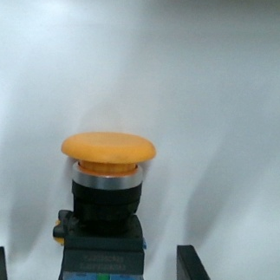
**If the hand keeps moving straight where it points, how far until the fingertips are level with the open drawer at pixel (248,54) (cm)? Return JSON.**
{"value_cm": 2.1}

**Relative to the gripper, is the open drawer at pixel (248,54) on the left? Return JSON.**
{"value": false}

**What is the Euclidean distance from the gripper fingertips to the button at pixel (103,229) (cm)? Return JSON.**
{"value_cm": 1.8}

